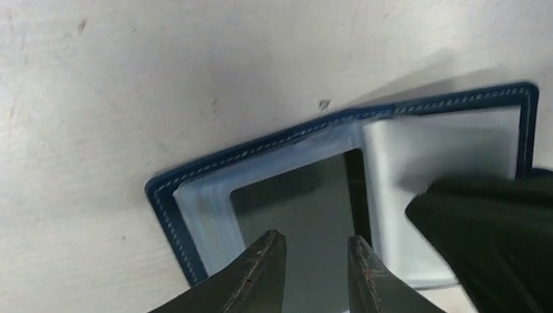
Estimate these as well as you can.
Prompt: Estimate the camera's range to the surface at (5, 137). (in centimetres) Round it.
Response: ~15 cm

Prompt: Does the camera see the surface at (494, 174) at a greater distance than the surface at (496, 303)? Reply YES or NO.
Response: YES

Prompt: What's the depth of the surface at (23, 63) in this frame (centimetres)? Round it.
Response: ~15 cm

